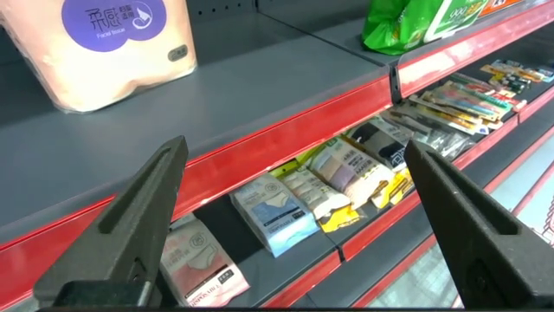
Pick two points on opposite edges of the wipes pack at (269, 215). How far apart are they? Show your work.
True span ≈ 12.6 cm
Edge pixels: (252, 228), (294, 197)
Span in the image = √((294 - 252)² + (228 - 197)²) = 52 px
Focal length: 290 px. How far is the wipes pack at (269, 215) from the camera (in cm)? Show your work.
Depth = focal length · true span / span in the image = 290 · 12.6 / 52 = 70.3 cm
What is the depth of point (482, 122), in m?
0.92
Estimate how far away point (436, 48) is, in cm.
37.7
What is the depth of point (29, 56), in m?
0.26
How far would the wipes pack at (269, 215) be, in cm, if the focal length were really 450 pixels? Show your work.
Depth = focal length · true span / span in the image = 450 · 12.6 / 52 = 109.0 cm
